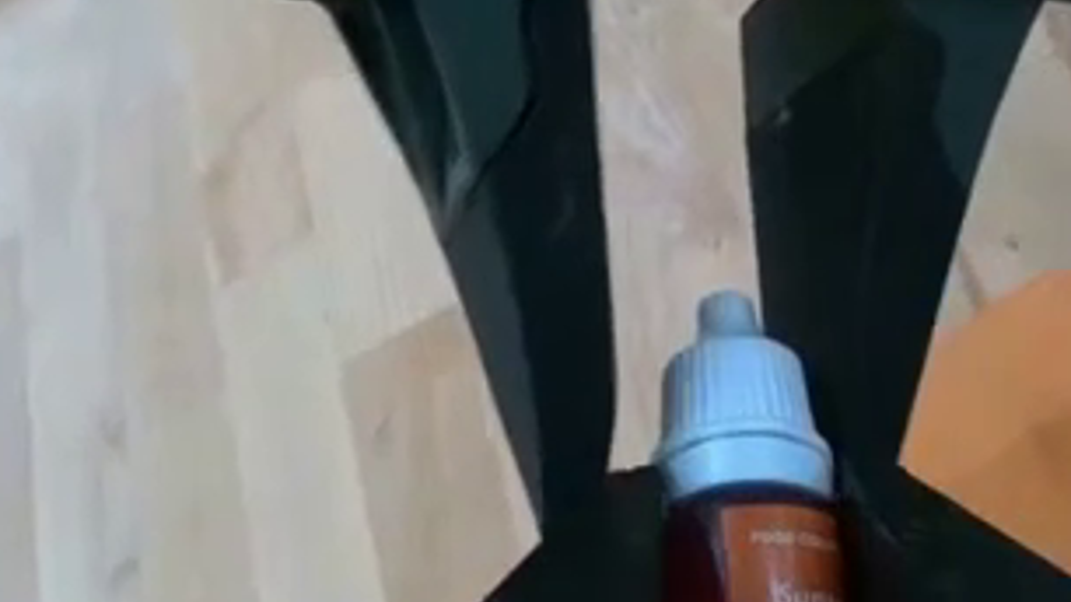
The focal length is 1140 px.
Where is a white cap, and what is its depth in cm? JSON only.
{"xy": [740, 411], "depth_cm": 9.9}
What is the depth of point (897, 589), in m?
0.09
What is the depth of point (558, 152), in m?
0.10
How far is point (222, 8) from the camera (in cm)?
44.2
